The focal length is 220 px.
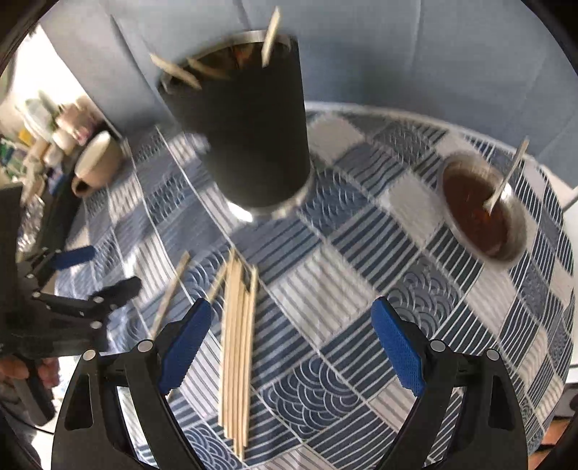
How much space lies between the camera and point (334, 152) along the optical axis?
0.262m

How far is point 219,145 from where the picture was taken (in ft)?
0.465

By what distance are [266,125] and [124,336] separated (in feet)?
0.944

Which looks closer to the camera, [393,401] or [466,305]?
[393,401]

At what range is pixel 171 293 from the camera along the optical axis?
0.221 m

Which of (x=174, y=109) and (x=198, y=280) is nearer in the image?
(x=174, y=109)

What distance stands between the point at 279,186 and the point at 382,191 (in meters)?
0.119

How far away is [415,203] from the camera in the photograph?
22.3 cm

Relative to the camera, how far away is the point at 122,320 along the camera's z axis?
0.214 m

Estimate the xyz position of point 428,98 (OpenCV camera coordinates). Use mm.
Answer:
(203, -205, 225)

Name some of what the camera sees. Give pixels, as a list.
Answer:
- spoon (495, 197)

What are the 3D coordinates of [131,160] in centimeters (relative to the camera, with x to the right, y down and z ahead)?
(-29.8, -15.2, 32.4)

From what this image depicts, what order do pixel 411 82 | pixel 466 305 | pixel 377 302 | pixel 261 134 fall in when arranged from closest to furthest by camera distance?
1. pixel 377 302
2. pixel 261 134
3. pixel 466 305
4. pixel 411 82

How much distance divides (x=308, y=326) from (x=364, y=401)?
0.312ft

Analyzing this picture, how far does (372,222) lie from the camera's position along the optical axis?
22.2 cm

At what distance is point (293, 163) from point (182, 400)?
0.269 metres

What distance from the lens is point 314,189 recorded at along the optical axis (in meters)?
0.245

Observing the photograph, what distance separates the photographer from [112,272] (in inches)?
9.51
